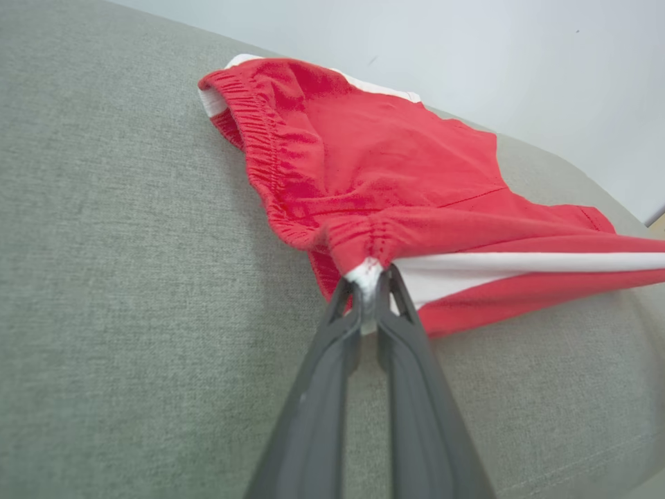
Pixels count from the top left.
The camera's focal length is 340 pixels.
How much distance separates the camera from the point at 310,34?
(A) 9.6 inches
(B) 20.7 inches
(B) 20.7 inches

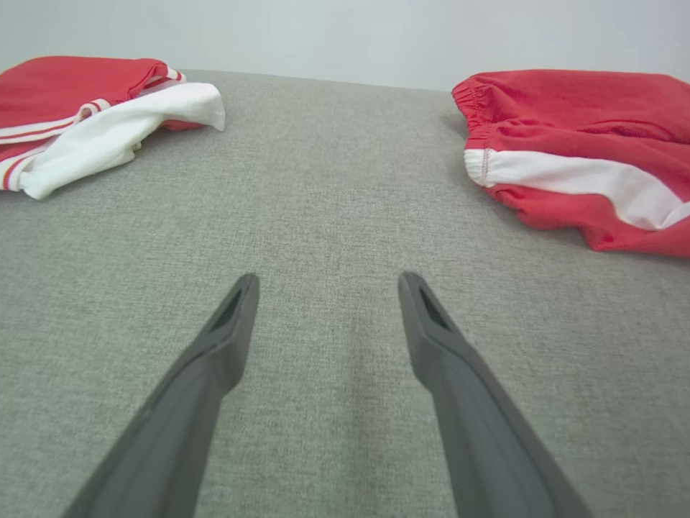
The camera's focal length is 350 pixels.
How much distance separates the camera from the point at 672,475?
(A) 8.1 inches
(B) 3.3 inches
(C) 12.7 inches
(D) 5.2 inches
(D) 5.2 inches

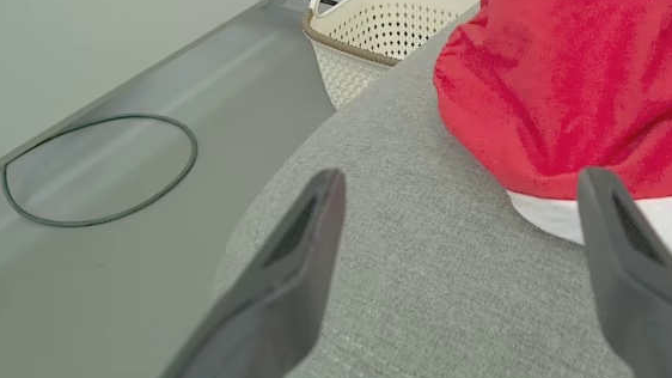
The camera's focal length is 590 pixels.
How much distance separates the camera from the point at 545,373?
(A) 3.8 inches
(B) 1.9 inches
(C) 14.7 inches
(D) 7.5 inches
(D) 7.5 inches

